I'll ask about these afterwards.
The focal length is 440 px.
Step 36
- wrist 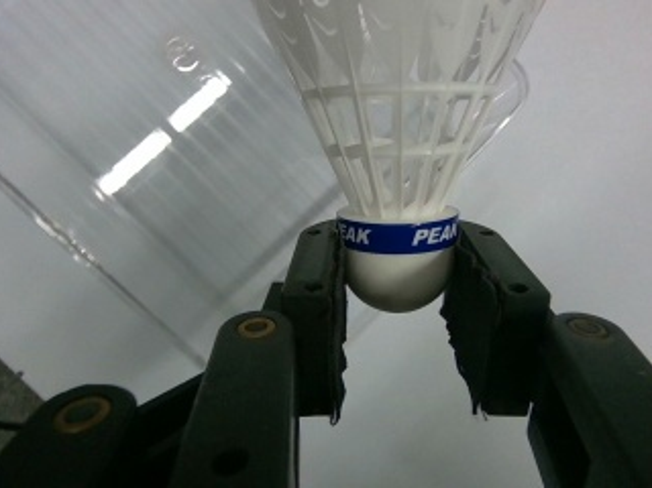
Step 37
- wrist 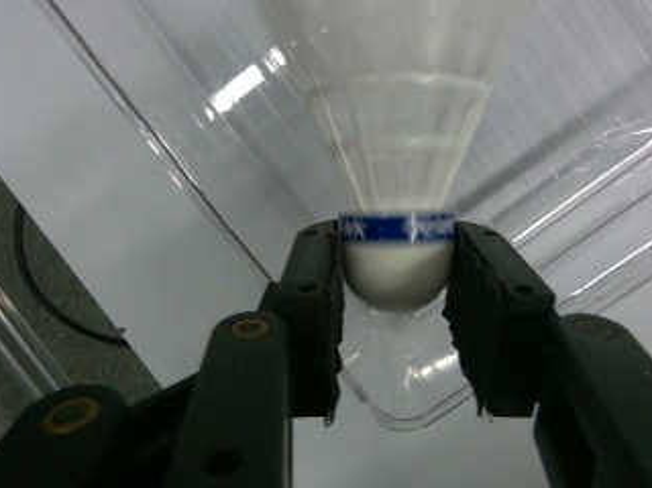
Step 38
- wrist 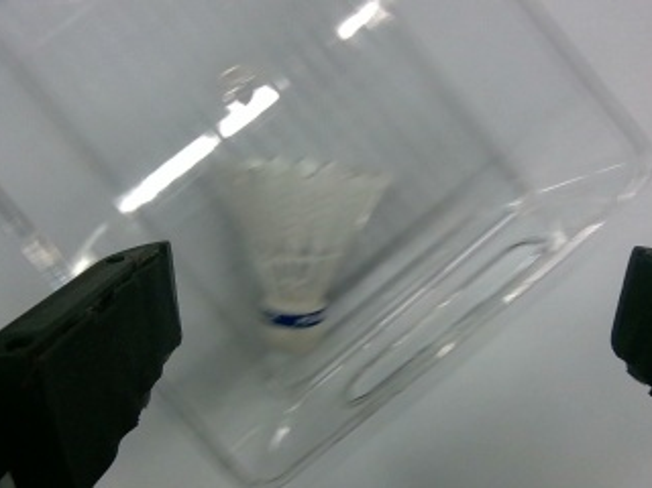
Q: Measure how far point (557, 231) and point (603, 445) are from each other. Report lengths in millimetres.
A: Somewhere around 107 millimeters.
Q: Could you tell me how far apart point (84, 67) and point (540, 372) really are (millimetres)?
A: Close to 253 millimeters.
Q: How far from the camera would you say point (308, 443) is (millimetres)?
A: It's 203 millimeters away.
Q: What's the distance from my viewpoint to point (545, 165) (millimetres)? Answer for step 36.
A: 236 millimeters.
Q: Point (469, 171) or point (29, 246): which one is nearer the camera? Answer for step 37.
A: Point (469, 171) is closest.
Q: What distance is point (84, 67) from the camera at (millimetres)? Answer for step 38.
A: Somewhere near 205 millimeters.
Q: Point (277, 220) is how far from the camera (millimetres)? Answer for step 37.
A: Its depth is about 184 millimeters.
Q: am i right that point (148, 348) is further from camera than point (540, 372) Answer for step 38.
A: no
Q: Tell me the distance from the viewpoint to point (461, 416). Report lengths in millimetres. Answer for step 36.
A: Roughly 237 millimeters.
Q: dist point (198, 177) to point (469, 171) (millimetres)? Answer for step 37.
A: Somewhere around 109 millimeters.
